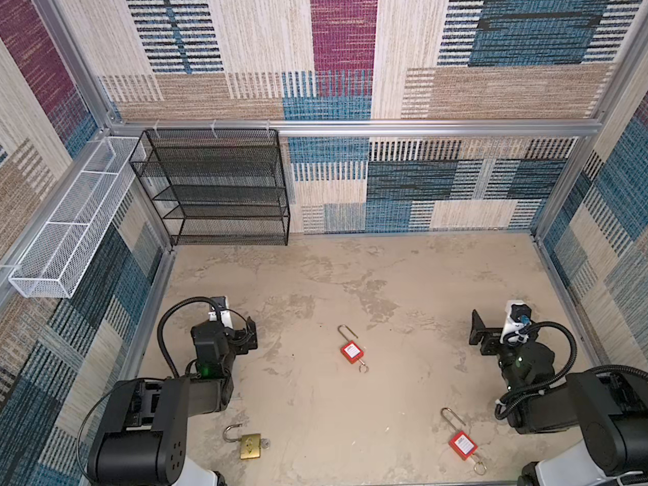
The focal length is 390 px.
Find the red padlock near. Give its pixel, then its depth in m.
(461, 444), 0.815 m
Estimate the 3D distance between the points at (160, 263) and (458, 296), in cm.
92.1
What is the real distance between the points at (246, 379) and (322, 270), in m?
0.383
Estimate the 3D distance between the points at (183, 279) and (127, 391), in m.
0.684
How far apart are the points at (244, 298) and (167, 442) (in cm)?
64.7
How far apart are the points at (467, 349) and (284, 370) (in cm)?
46.2
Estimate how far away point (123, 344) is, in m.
1.013
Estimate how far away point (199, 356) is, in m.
0.723
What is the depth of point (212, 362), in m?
0.727
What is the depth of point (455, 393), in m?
0.907
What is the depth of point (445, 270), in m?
1.148
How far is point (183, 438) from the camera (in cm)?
49.5
